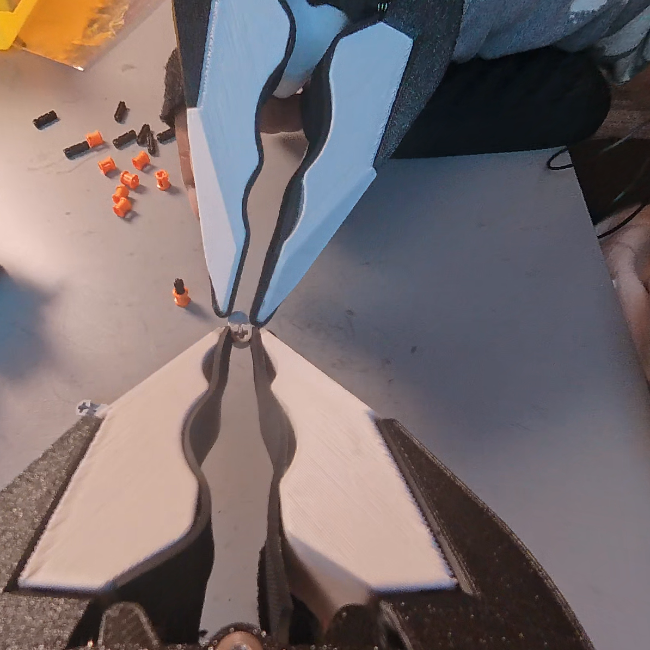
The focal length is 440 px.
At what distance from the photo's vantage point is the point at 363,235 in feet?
0.83

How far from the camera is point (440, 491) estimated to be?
8.1 centimetres

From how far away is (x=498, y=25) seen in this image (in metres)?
0.28

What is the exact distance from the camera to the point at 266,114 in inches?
8.42

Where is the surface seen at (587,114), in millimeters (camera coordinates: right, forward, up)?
(147, 310, 120)

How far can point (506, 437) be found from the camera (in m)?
0.20

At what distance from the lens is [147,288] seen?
8.40 inches

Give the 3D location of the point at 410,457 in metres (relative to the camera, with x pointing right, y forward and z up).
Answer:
(0.016, 0.088, -0.027)

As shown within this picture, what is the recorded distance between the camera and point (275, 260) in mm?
153

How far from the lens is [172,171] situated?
259 mm

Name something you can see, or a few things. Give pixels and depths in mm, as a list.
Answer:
- black pin (180, 291): 203 mm

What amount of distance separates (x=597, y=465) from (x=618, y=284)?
11.1 cm

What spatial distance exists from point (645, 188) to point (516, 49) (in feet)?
0.45
